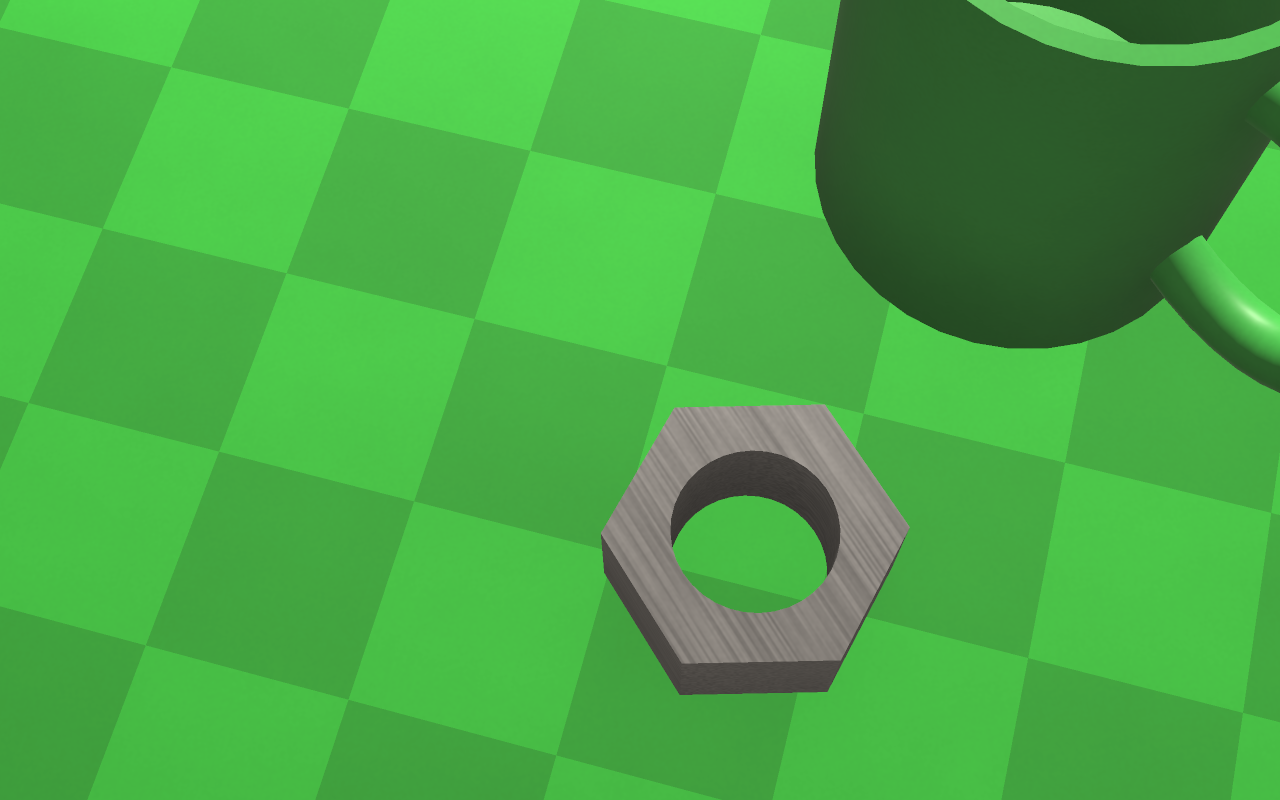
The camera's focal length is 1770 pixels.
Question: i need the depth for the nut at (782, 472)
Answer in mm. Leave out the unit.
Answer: 265

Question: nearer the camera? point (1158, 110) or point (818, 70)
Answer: point (1158, 110)

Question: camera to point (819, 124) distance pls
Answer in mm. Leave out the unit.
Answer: 292

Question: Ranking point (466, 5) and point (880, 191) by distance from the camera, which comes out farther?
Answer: point (466, 5)

